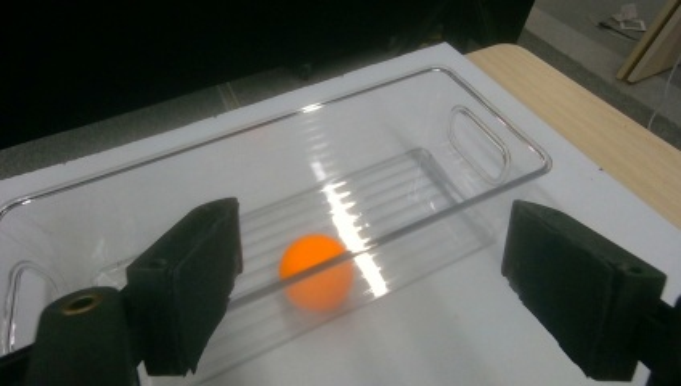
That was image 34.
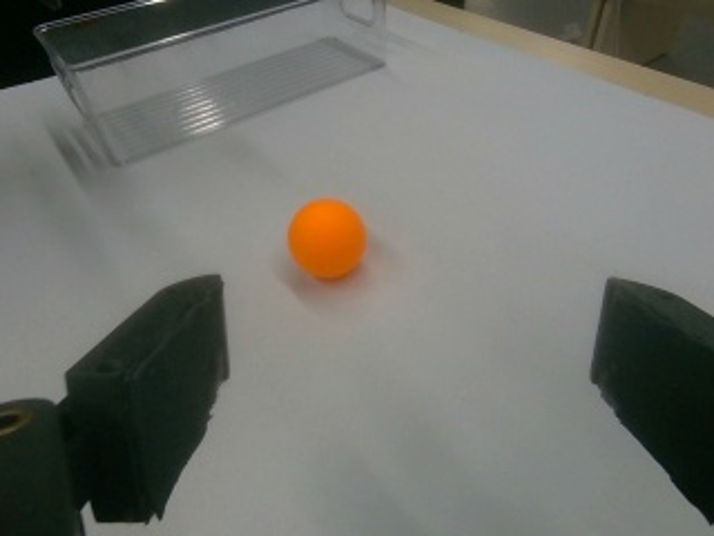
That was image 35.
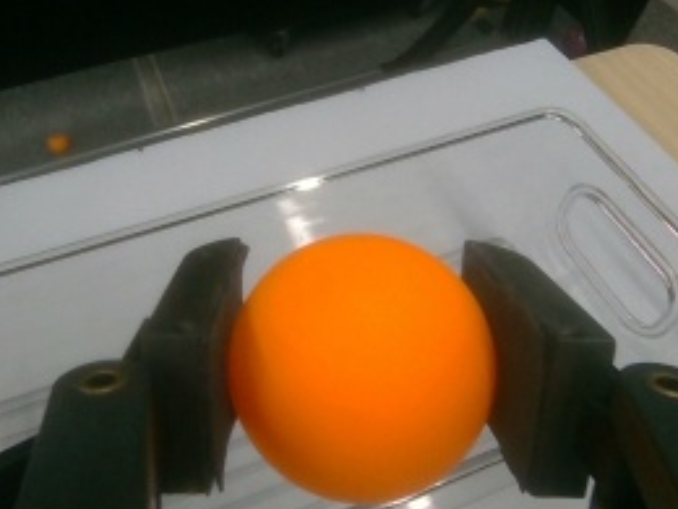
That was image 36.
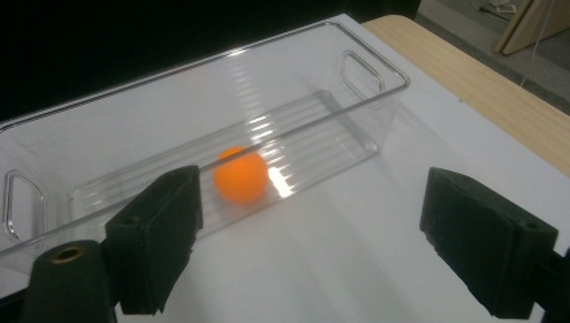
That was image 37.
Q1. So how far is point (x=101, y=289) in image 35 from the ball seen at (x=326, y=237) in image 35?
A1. 131 millimetres

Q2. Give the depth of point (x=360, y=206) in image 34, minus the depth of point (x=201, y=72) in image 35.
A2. -101 millimetres

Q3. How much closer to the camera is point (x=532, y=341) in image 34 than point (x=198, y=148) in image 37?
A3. 69 millimetres

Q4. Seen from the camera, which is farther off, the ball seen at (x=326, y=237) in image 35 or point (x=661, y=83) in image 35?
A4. Point (x=661, y=83) in image 35

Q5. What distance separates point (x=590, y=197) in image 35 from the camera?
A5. 297 millimetres

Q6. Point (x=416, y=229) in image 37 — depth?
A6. 210 millimetres

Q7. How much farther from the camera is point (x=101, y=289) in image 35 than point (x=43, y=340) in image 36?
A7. 49 millimetres

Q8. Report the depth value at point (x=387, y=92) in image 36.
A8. 319 millimetres

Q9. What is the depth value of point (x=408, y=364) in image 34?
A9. 186 millimetres

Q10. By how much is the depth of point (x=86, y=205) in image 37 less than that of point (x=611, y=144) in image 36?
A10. 73 millimetres

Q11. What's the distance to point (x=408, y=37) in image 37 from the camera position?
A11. 391 millimetres

